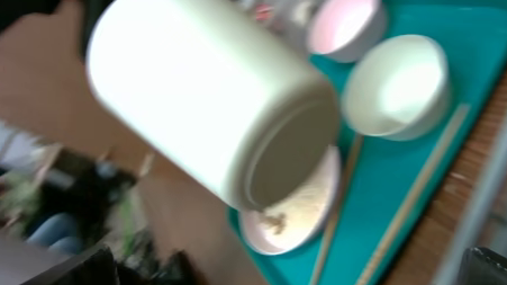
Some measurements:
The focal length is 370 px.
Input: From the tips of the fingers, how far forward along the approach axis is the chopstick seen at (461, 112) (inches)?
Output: approx. 10.5 in
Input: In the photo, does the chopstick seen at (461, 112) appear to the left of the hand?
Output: nope
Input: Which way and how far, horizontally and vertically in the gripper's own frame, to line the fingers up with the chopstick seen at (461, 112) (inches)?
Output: right 6.7 in / down 2.4 in
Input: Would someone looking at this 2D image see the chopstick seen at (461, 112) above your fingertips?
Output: yep
